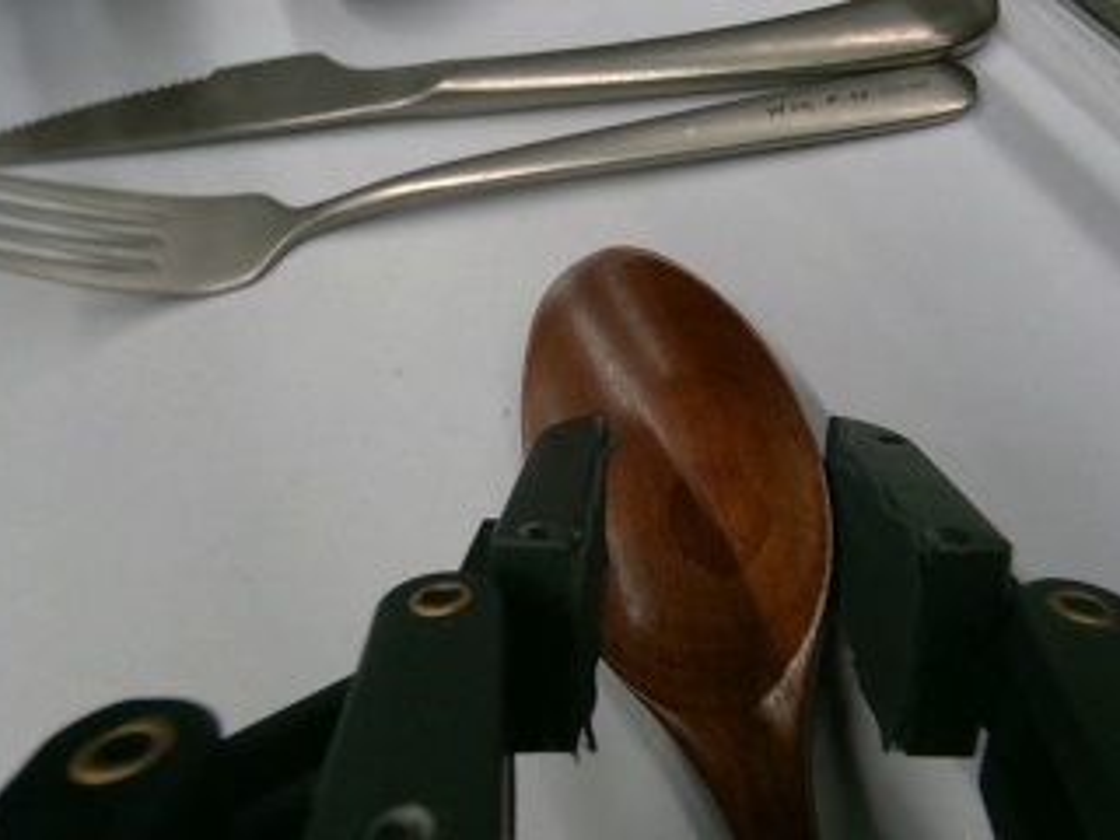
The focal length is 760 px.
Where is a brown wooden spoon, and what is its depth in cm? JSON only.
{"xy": [687, 404], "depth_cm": 9.2}
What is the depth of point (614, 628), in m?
0.084
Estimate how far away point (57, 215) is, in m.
0.154
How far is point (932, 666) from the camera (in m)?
0.069
